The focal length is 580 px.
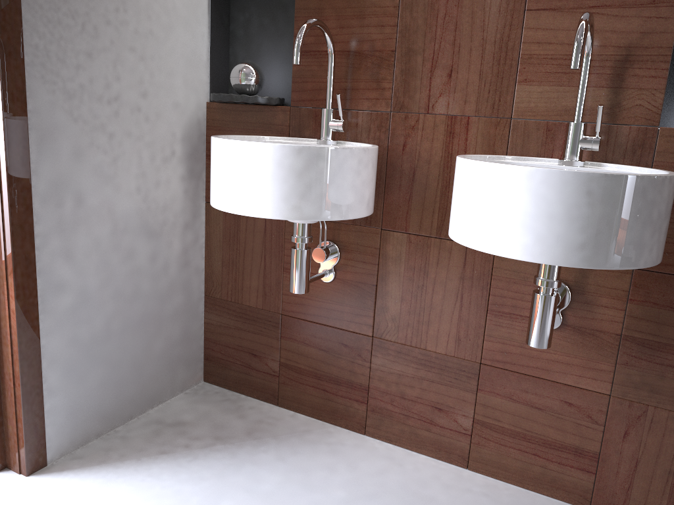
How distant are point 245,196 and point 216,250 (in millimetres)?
649

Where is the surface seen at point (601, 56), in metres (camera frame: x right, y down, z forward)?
(0.59, -0.43, 1.29)

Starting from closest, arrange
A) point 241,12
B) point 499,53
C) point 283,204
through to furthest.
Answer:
point 283,204 < point 499,53 < point 241,12

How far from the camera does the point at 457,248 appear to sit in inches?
60.0

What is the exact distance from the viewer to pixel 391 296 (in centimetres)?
164

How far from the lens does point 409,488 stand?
152 cm

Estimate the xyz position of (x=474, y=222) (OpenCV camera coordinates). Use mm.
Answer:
(260, -57, 1107)

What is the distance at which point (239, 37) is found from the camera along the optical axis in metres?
1.87

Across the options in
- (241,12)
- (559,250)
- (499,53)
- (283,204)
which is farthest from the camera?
(241,12)

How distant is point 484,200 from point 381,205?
55 cm

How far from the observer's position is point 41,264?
1.42m

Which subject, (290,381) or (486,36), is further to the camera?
(290,381)

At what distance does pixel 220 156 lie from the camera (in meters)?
1.34

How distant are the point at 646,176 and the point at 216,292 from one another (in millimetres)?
1357

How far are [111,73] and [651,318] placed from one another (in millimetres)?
1446

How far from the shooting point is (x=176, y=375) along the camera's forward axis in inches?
75.3

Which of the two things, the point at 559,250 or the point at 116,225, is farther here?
the point at 116,225

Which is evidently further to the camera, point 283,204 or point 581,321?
point 581,321

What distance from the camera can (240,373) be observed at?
6.42 feet

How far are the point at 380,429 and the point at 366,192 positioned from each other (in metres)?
0.75

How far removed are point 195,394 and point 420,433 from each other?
2.52ft

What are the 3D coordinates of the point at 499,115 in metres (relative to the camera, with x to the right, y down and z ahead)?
(0.39, -0.33, 1.42)

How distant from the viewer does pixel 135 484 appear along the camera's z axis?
147cm
